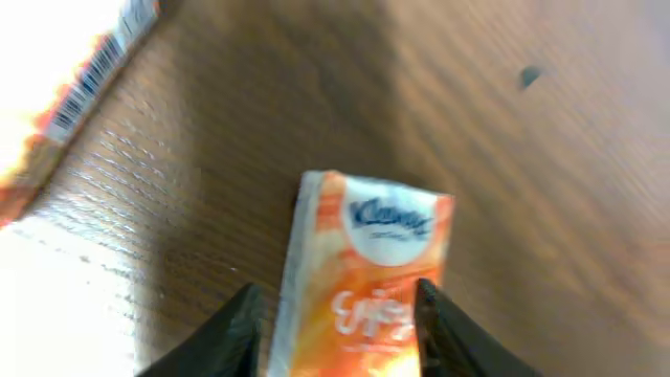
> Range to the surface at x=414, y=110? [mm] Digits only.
147
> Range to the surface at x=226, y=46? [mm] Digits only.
114
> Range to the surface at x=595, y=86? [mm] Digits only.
206
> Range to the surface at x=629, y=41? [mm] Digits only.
223
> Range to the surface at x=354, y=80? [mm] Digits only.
135
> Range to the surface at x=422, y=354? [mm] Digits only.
86
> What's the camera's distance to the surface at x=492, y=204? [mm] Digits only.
167
